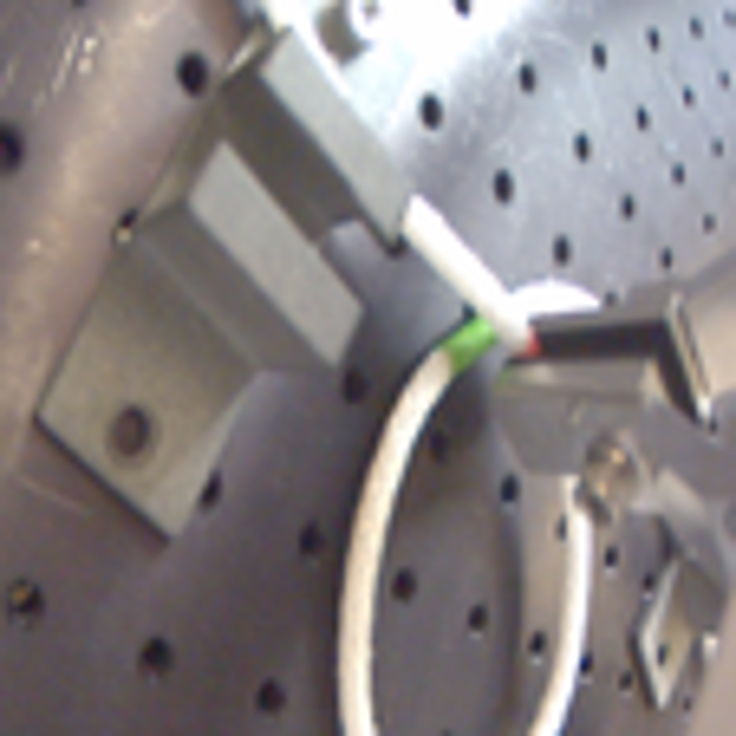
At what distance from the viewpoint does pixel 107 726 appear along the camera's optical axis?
107 mm

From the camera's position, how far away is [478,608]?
0.16 meters

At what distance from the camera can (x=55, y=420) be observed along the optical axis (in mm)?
99

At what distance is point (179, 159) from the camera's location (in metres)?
0.11

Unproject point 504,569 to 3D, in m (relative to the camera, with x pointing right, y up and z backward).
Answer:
(0.033, -0.037, -0.162)

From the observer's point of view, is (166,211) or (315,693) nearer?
(166,211)

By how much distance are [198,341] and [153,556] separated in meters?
0.03

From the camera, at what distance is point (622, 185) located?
0.19 m

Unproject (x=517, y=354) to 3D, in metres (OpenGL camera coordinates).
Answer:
(0.030, 0.002, -0.135)

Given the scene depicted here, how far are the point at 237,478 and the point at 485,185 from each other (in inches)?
3.03

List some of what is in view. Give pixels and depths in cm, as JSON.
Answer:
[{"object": "fixture", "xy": [231, 276], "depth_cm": 9.5}]

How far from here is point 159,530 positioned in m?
0.11

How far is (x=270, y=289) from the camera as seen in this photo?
0.09m

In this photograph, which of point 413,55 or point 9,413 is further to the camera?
point 413,55

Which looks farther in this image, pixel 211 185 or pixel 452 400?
pixel 452 400

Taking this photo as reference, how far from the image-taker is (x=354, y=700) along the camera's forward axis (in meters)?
0.13

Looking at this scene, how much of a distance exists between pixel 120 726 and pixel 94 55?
86mm

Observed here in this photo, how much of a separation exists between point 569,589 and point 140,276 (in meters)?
0.12
